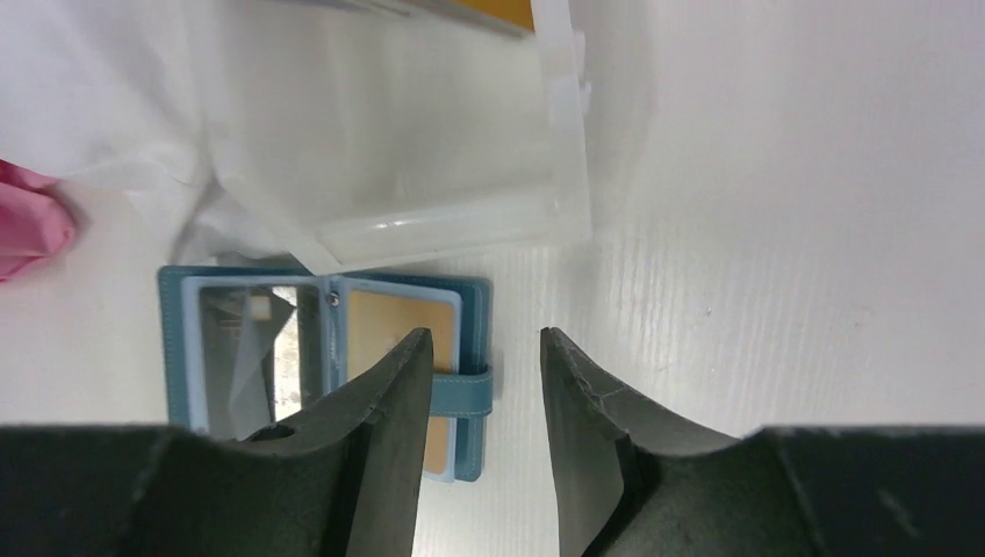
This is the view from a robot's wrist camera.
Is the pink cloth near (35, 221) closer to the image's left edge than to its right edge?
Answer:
yes
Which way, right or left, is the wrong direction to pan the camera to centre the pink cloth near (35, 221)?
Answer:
right
